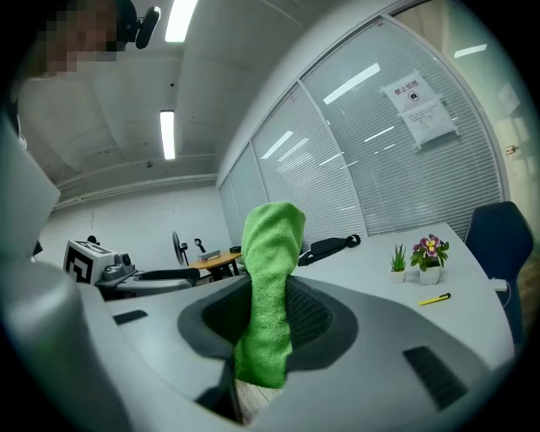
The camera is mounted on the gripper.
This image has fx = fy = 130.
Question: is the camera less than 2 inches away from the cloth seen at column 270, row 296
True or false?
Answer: false

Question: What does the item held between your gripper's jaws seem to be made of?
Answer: Soft, fuzzy fabric

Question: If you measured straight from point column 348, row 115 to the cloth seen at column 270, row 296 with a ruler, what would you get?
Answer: 47.3 inches

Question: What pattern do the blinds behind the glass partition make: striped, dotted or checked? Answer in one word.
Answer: Striped

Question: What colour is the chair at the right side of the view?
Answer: The chair on the right is dark blue.

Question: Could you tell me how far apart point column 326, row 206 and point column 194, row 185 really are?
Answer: 143.5 inches

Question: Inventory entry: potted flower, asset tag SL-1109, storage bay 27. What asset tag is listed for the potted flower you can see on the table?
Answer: The potted flower's asset tag is SL-1109.

